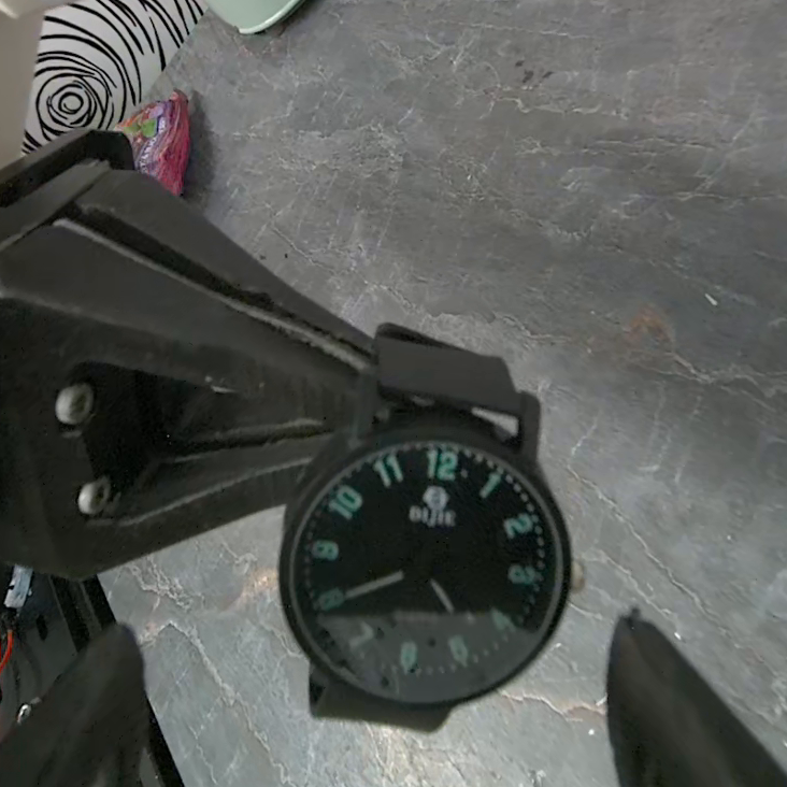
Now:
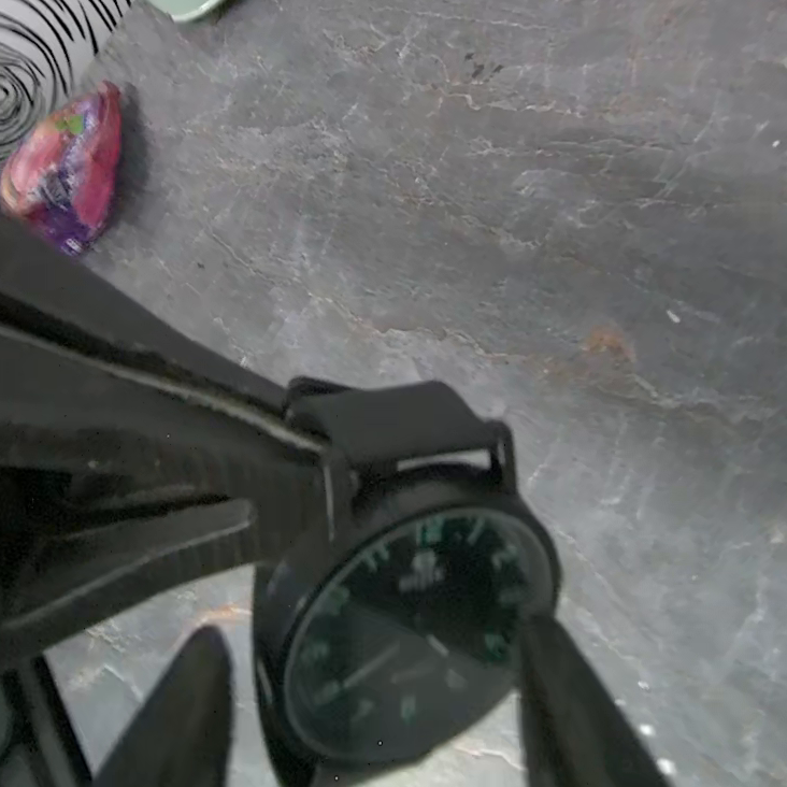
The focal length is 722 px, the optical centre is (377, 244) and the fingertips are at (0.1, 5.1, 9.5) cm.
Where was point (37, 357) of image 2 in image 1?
[171, 285]
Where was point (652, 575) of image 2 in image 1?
[687, 536]
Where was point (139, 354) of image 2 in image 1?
[252, 294]
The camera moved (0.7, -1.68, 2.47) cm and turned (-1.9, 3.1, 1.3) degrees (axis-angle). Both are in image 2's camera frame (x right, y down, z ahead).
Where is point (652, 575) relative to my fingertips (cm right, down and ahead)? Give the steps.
In image 1: (687, 536)
Lens distortion: small
With the camera's turn undone = (687, 536) rotated by (1.9, -3.1, -1.3) degrees = (644, 496)
Disparity in y = 496 − 575 = -79 px
Pixels from centre = 496 − 244 = 252 px
Depth = (focal length × move down − pixels from centre × move ahead) ÷ disparity = (722 × (-1.68) − 252 × 2.47) ÷ (-79) = (-1212.96 − 622.44) ÷ (-79) = -1835.4 ÷ (-79) = 23.2 cm
Right of the camera ≈ 8.8 cm
Down from the camera ≈ 9.9 cm
From the fingertips = (right, down, depth) − fingertips = (8.8, 9.9, 23.2) − (0.1, 5.1, 9.5) = (8.7, 4.8, 13.7) cm
Between the fingers? no
